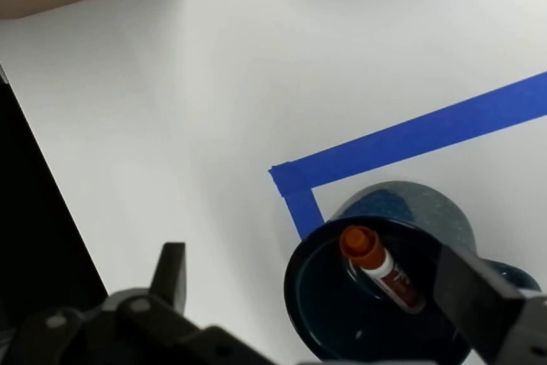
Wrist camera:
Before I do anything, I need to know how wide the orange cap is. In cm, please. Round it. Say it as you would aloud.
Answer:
two centimetres
